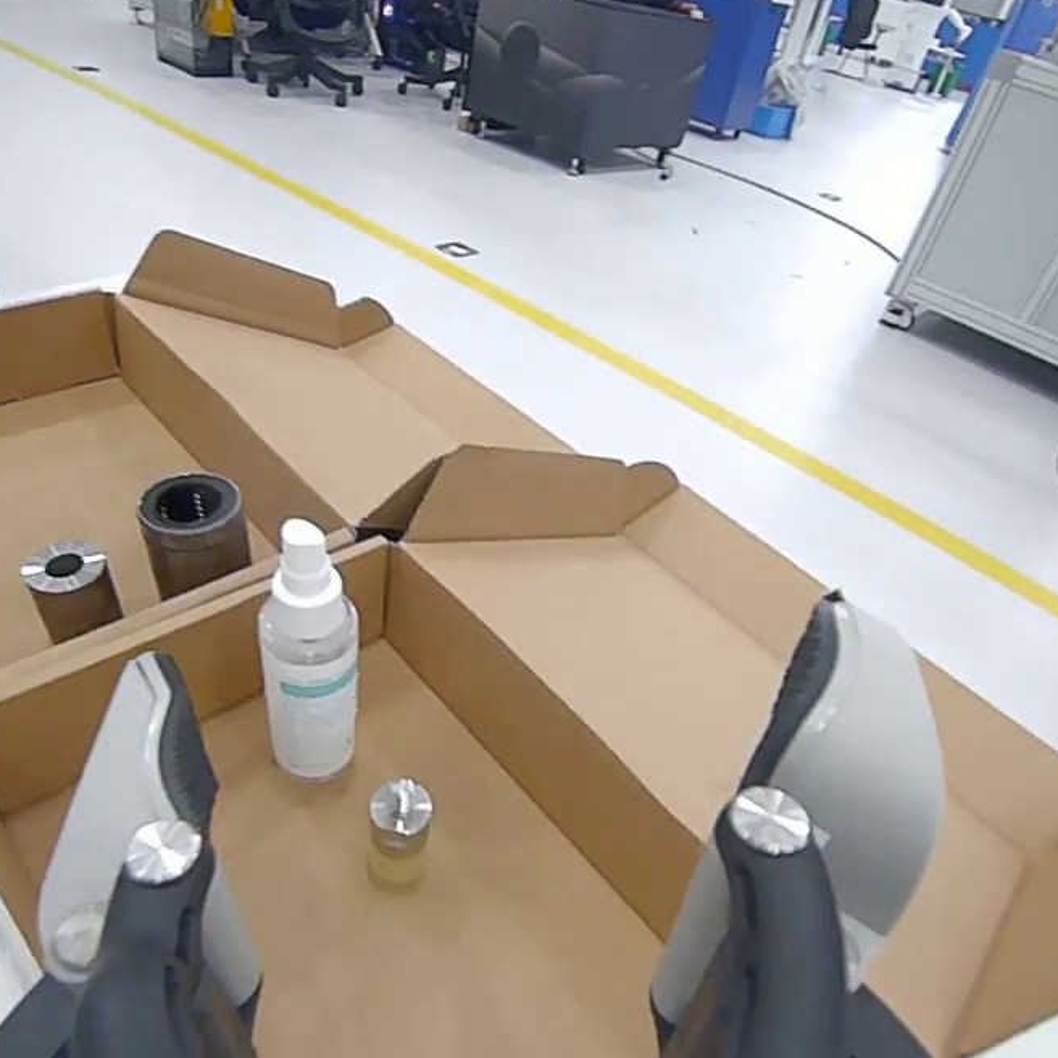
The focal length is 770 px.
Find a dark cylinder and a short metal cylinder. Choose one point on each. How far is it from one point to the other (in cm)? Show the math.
Dark cylinder: at (197, 536), depth ≈ 37.7 cm
Short metal cylinder: at (70, 589), depth ≈ 37.0 cm
Difference across the image ≈ 6.5 cm
Depth difference = 37.7 - 37.0 = 0.7 cm
Total distance = sqrt(difference across the image^2 + depth difference^2) = sqrt(6.5^2 + 0.7^2) = 6.5 cm
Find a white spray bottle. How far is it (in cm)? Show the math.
Pixel: (312, 676)
Opposite edges: (260, 650), (358, 650)
Apparent span = 358 - 260 = 98 px
Real span ≈ 3.9 cm
Distance from the camera = focal length * real span / apparent span = 770 * 3.9 / 98 = 30.6 cm
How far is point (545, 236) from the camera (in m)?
2.816
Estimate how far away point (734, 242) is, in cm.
314.3
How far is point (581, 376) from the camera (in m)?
2.027
